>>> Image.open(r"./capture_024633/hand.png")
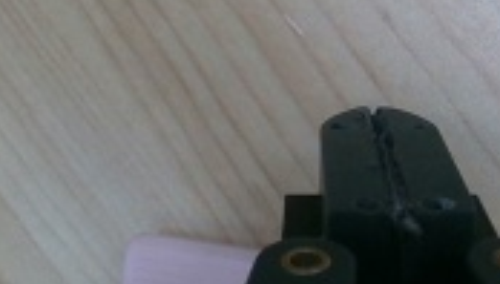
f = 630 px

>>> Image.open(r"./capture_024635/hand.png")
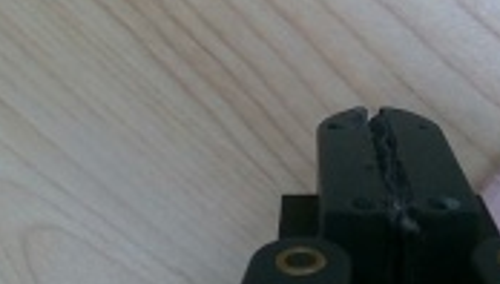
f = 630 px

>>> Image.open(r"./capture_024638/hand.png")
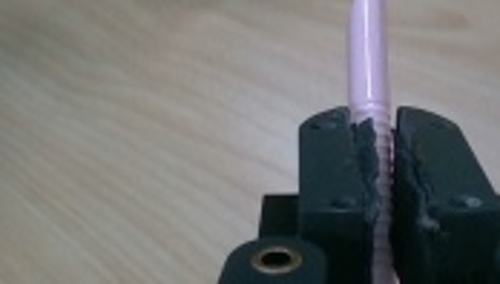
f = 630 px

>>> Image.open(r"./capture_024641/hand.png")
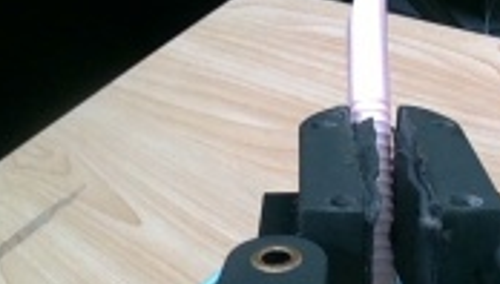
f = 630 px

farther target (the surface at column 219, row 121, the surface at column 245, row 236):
the surface at column 219, row 121
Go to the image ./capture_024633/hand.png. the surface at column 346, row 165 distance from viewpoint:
8.3 centimeters
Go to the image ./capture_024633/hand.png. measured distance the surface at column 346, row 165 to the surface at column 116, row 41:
6.8 centimeters
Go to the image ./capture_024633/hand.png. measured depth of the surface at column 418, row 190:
7.5 centimeters
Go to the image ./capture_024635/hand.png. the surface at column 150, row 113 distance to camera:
12.9 centimeters
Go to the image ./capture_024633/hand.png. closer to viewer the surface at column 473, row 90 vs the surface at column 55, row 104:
the surface at column 473, row 90
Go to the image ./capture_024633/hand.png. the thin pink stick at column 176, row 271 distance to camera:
12.2 centimeters
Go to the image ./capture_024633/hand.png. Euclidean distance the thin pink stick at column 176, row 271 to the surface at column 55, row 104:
4.4 centimeters
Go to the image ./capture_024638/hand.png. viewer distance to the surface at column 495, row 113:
23.2 centimeters
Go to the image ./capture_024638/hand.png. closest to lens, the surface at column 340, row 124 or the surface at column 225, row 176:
the surface at column 340, row 124
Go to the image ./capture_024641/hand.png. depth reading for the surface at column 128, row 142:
35.8 centimeters
